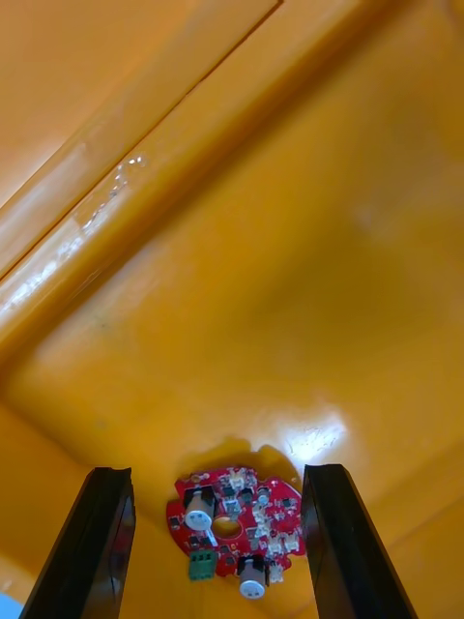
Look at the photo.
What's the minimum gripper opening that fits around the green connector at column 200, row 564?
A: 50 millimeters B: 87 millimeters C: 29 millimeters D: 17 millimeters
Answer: D
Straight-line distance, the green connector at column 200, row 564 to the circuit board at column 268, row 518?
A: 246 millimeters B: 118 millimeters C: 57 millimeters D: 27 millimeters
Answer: C
